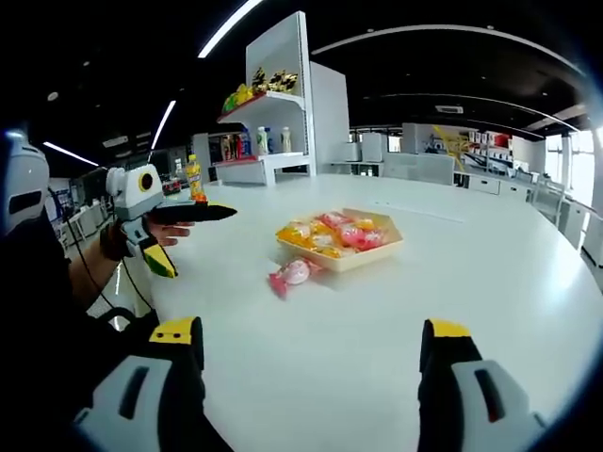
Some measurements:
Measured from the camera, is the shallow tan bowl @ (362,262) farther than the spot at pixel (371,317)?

yes

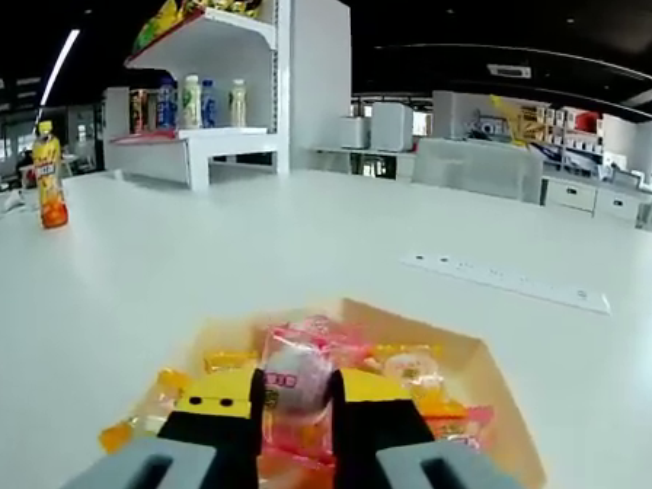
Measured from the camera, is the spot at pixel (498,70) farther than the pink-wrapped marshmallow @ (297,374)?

yes

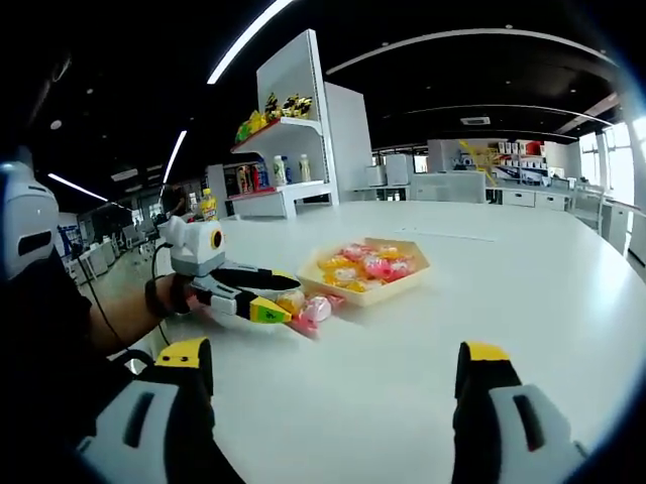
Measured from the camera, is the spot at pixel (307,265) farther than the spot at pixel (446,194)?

no

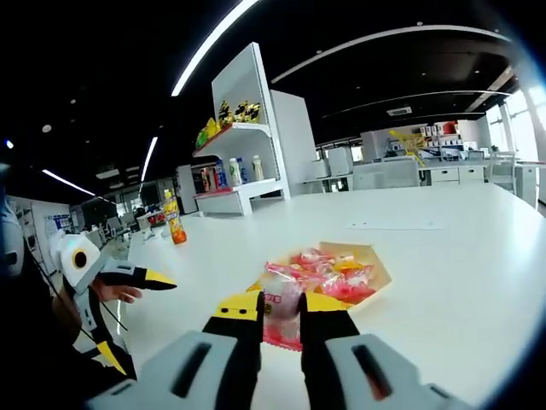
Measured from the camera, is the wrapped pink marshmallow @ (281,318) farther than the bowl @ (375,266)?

no

